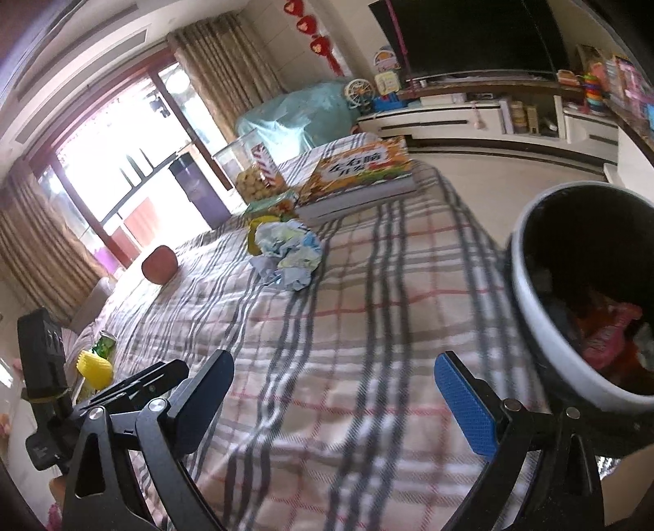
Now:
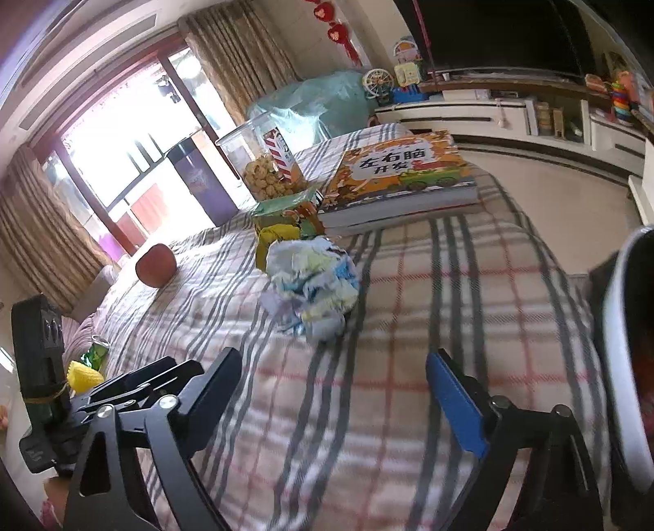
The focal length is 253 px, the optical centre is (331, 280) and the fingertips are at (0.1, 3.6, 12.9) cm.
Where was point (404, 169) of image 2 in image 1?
[362, 170]
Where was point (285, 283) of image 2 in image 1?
[268, 247]
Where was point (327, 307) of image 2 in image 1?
[296, 262]
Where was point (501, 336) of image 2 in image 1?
[417, 270]
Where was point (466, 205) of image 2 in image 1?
[407, 192]
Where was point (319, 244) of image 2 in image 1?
[292, 224]
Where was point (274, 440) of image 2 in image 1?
[259, 365]
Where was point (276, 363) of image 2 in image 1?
[263, 312]
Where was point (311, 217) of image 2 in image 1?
[290, 212]
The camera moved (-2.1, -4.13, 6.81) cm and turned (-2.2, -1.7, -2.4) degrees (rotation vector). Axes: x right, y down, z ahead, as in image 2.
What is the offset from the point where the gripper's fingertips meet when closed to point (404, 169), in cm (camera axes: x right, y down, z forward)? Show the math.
Same point in image 1: (362, 170)
Lens distortion: too large to triangulate
Depth by eye ≈ 24.7 cm
Right of the camera ≈ 8.0 cm
Down from the camera ≈ -12.1 cm
Offset = (right, down, depth) - fingertips = (8.0, -12.1, 24.7) - (0.1, 3.6, 12.9) = (7.9, -15.7, 11.8) cm
Would the fingertips close on that exact spot? no
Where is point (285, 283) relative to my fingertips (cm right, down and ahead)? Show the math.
Same point in image 1: (268, 247)
Lens distortion: small
Corrected for the turn = (268, 247) rotated by (2.2, 1.7, 2.4) degrees = (277, 235)
Shift in y = 235 - 283 = -48 px
Pixels from centre = 235 - 280 = -45 px
Depth = (focal length · move down - pixels from centre · move ahead) / shift = (253 · (-4.13) - (-45) · 6.81) / (-48) = (-1044.89 - (-306.45)) / (-48) = -738.44 / (-48) = 15.4 cm
Right of the camera = (x - centre x) · depth / focal length = (285 - 331) · 15.4 / 253 = -2.8 cm
Down from the camera = (y - centre y) · depth / focal length = (283 - 280) · 15.4 / 253 = 0.2 cm
Offset = (right, down, depth) - fingertips = (-2.8, 0.2, 15.4) - (0.1, 3.6, 12.9) = (-2.9, -3.4, 2.5) cm
Would the fingertips close on that exact spot? no
